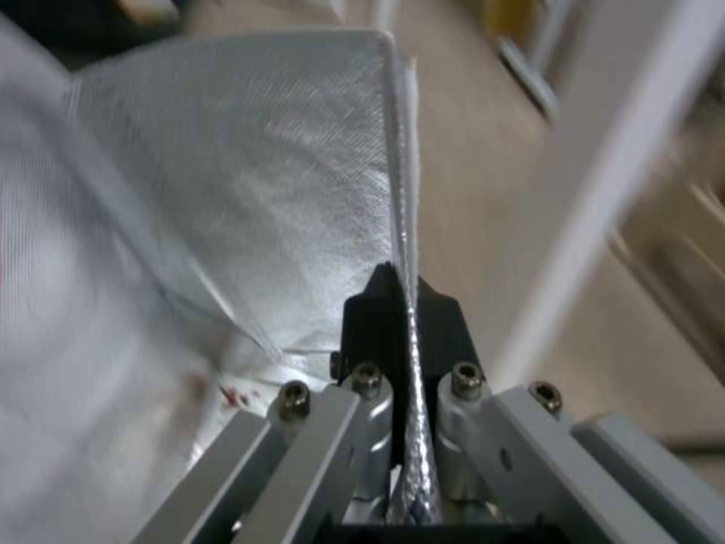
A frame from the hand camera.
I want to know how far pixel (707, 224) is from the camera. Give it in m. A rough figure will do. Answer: The depth is 0.60 metres.
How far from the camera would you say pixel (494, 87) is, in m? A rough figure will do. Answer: 1.13 metres or so.
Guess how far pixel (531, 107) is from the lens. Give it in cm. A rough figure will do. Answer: About 109 centimetres.
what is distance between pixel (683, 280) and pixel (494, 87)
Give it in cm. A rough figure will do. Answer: approx 67 centimetres
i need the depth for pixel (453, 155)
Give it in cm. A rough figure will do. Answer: Close to 82 centimetres.
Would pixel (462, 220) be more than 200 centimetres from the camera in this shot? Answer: no
